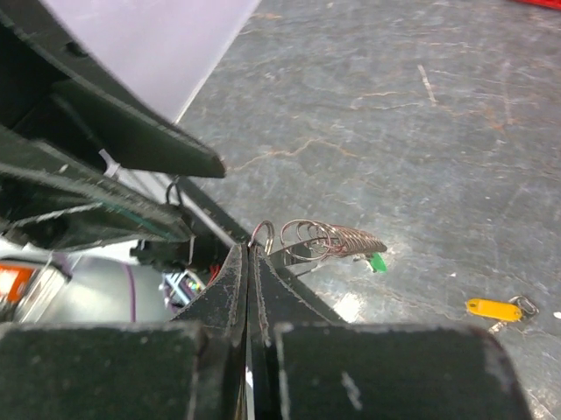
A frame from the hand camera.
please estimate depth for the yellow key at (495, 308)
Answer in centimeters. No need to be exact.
about 41 centimeters
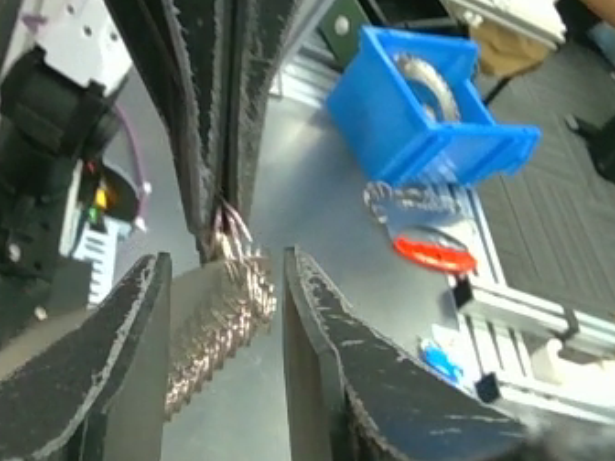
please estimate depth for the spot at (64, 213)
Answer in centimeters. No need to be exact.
about 65 centimeters
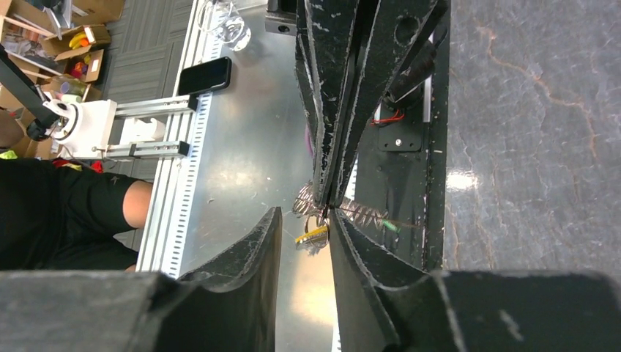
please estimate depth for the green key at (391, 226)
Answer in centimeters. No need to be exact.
about 50 centimeters
